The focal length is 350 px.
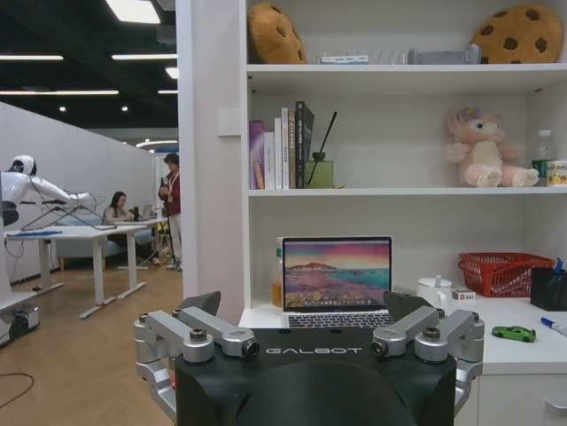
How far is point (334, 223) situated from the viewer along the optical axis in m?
1.25

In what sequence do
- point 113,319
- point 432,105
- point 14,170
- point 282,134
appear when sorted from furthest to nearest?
point 113,319 → point 14,170 → point 432,105 → point 282,134

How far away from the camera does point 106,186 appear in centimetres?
541.5

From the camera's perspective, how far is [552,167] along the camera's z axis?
41.55 inches

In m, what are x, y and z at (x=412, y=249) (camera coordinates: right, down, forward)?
(0.460, 0.114, 1.254)

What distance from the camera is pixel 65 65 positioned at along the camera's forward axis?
550.5 centimetres

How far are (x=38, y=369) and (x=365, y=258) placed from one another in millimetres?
2324

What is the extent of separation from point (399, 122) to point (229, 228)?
70.5cm

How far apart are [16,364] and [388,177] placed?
259.0 centimetres

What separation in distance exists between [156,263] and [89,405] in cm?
370.5

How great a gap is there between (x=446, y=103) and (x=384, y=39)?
30.8cm

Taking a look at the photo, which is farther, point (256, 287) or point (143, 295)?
point (143, 295)

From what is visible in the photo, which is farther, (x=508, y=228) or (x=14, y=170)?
(x=14, y=170)

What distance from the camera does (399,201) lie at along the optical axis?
1243mm

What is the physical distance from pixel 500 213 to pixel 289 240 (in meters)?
0.83

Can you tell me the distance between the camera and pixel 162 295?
3.74 meters

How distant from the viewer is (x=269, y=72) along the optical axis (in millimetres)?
985

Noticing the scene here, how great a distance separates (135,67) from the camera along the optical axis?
5.69m

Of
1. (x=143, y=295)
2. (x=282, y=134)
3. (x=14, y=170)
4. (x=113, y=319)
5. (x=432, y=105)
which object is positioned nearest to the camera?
(x=282, y=134)

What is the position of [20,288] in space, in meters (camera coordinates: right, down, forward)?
(-2.922, 0.781, 3.831)

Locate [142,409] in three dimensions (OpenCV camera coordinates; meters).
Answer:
(-0.731, 0.980, 1.776)

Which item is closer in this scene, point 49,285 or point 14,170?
point 14,170

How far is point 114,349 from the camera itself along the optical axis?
2.46 meters
